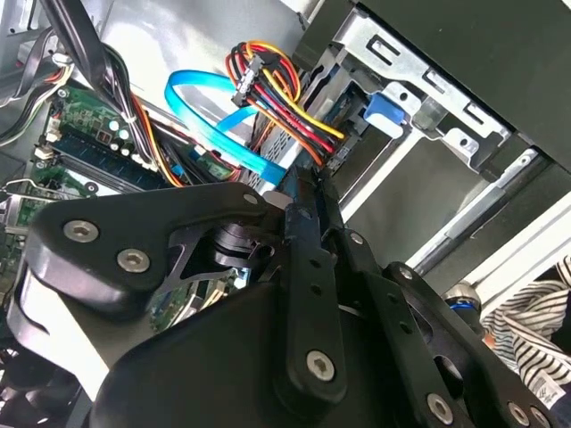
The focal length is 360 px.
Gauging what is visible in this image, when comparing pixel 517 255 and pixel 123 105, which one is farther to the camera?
pixel 517 255

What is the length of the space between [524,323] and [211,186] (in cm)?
80.9

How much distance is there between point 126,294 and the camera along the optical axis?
0.213ft

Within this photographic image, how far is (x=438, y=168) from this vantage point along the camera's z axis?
0.708 feet

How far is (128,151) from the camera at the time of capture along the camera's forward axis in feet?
0.951

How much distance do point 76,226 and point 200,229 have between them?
3.0cm

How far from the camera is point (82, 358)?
2.55 inches

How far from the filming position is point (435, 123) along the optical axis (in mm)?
151

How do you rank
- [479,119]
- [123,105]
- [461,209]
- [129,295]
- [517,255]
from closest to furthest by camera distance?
[129,295] < [479,119] < [461,209] < [123,105] < [517,255]

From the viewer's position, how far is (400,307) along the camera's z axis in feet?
0.298

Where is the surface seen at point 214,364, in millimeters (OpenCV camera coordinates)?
(-12, 27, 62)

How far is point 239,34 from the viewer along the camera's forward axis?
26.8 centimetres

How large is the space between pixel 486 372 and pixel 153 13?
29.3 centimetres

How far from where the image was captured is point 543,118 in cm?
13.0

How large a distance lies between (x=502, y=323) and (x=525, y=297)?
71 mm

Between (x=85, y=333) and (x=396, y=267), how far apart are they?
0.093 metres

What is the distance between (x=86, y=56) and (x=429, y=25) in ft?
0.495

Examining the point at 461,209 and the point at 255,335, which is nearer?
the point at 255,335

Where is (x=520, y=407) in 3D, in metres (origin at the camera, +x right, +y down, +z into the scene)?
(0.054, 0.045, 0.080)

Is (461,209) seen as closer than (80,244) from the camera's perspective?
No

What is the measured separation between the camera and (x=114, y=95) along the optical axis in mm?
216

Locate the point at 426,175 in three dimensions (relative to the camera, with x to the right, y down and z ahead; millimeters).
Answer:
(91, -24, 226)

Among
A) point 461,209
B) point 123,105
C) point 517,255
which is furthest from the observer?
point 517,255
